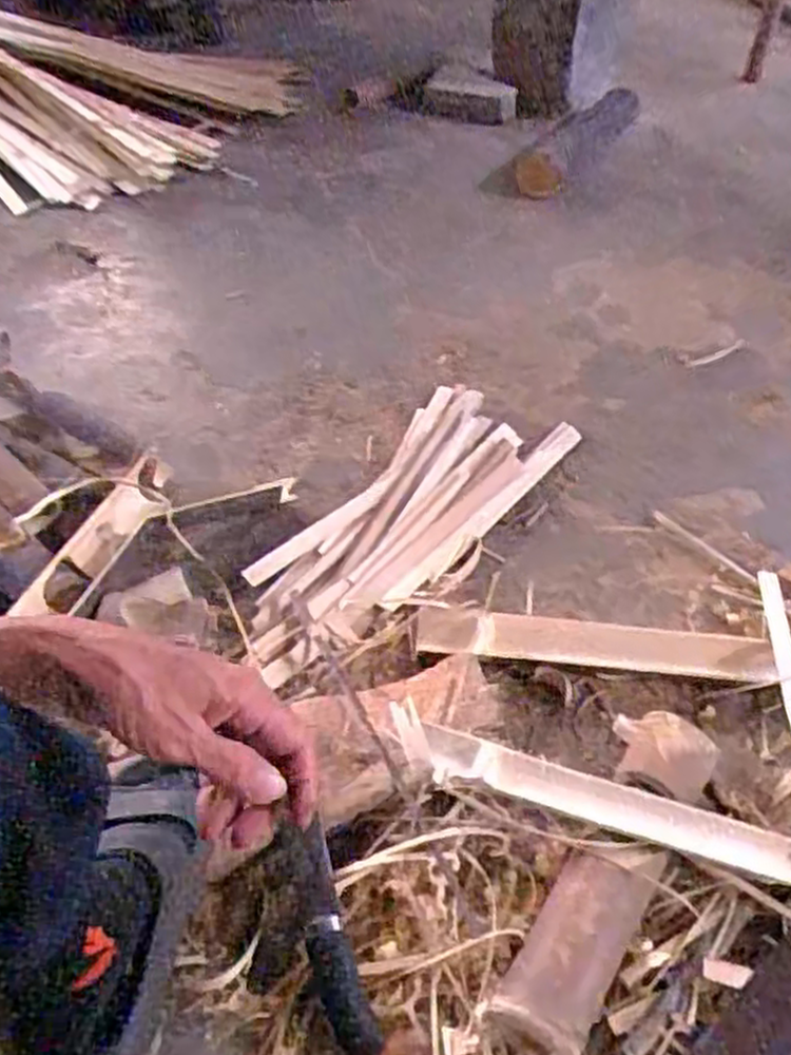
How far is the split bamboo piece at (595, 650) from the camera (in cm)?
88.7
